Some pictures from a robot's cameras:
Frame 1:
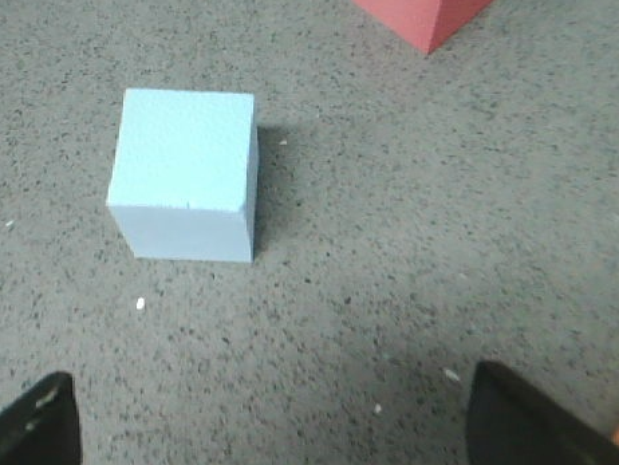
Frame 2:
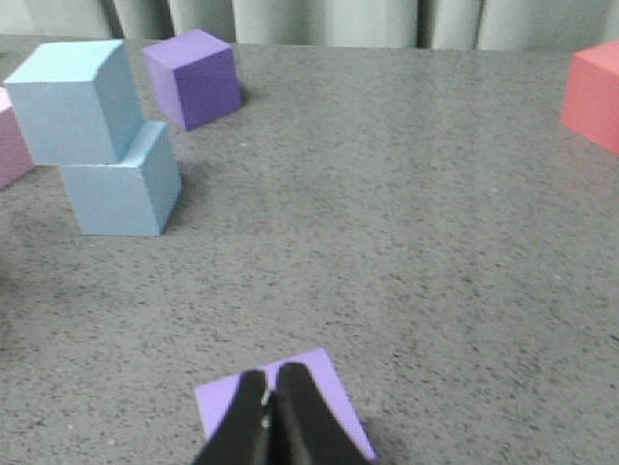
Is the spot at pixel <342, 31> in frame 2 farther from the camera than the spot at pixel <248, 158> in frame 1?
yes
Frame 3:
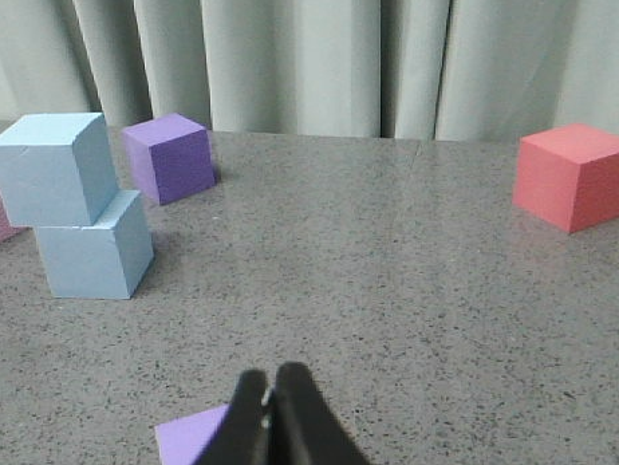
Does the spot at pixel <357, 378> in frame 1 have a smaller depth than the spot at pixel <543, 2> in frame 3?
yes
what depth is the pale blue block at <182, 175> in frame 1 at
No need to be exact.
about 283 mm
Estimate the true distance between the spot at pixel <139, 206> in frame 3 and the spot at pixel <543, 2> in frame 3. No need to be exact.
about 427 mm
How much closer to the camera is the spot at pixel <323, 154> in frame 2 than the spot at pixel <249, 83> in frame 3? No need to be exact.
206 mm
